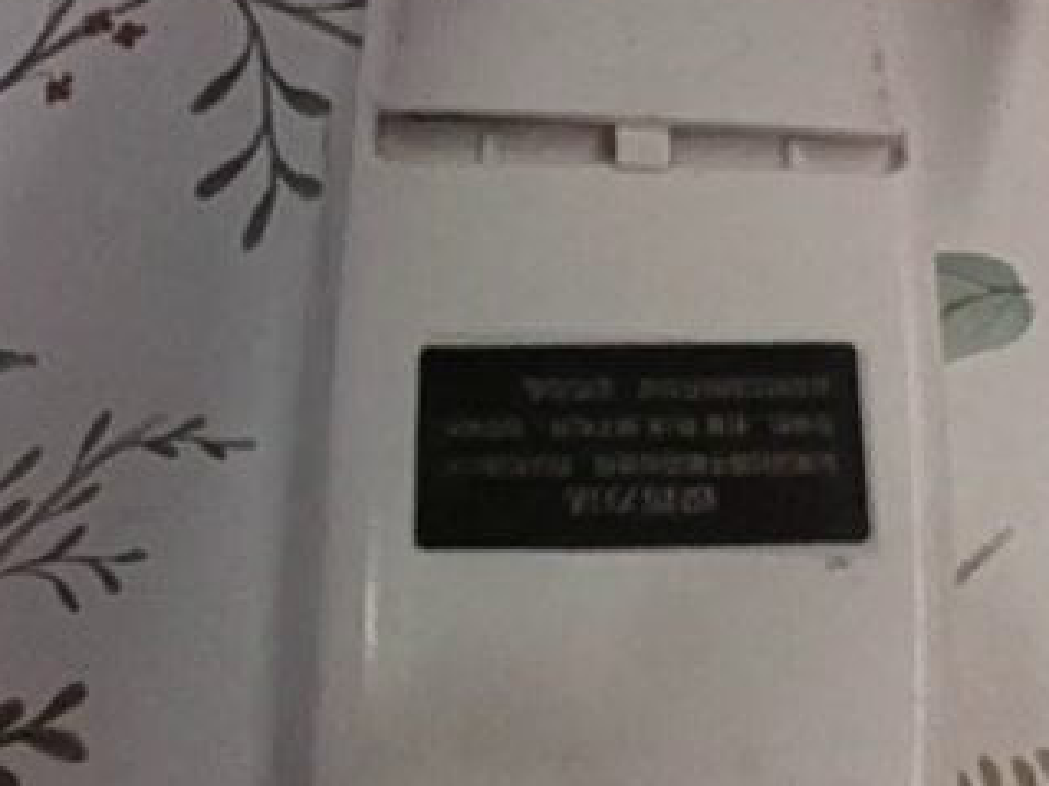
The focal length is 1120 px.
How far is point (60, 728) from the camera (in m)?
0.103
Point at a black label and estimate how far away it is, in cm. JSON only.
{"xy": [550, 448], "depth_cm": 9.0}
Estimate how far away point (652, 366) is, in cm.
9.2
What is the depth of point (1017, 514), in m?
0.107
